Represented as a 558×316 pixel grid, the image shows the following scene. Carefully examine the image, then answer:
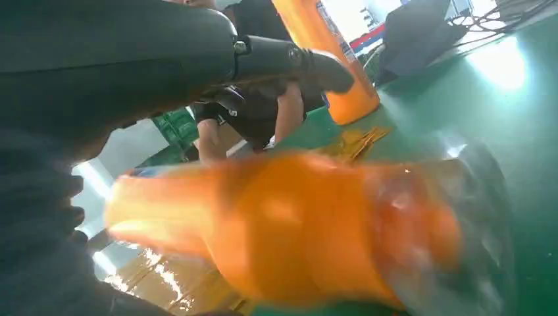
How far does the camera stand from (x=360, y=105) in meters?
0.434

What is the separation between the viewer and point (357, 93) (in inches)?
16.96
